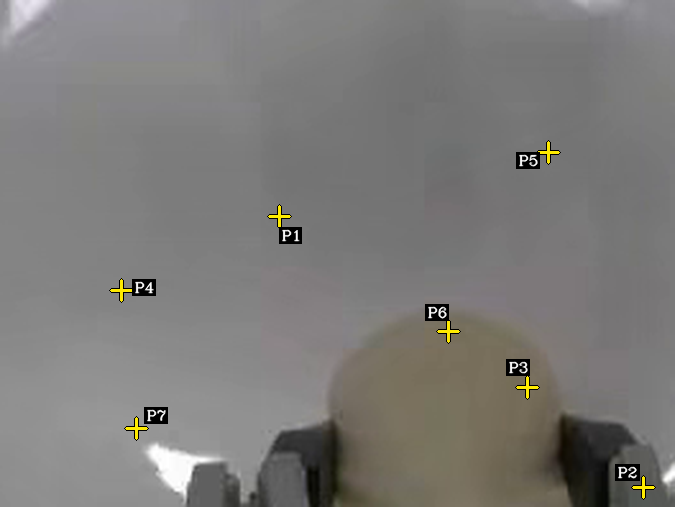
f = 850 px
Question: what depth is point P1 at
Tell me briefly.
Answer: Looks like 300 millimeters.

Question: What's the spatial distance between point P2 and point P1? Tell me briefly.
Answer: Close to 169 millimeters.

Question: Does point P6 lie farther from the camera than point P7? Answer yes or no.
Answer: No

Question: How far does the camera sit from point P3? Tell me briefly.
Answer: Looks like 225 millimeters.

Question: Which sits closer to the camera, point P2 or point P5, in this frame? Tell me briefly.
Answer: Closer: point P2

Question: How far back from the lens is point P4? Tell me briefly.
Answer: 298 millimeters, roughly.

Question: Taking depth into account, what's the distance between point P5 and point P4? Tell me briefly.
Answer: roughly 157 millimeters

